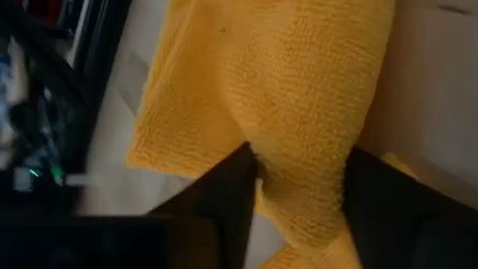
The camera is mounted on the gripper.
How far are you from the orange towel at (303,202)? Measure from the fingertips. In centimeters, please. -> I'd put it at 1.8 centimeters.
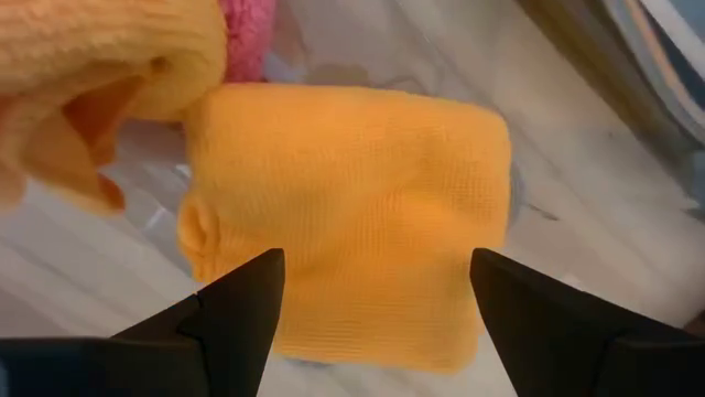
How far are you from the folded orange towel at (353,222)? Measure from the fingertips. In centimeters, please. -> I'd put it at 2.3 centimeters.
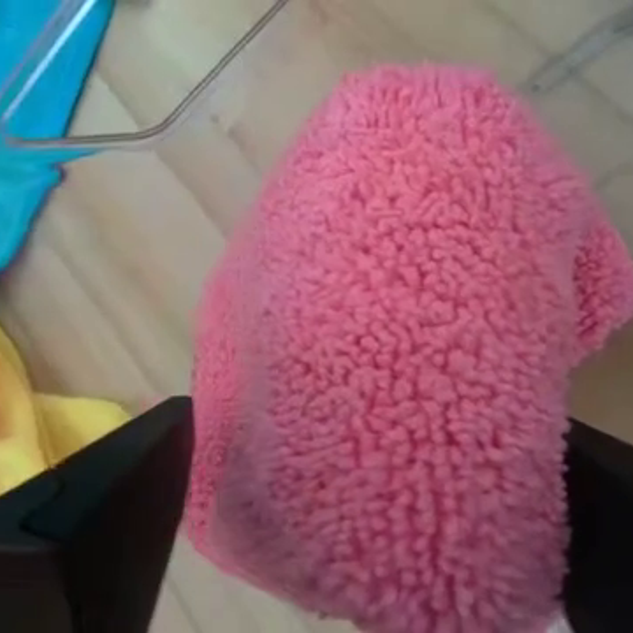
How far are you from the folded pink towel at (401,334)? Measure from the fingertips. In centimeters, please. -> I'd put it at 3.6 centimeters.
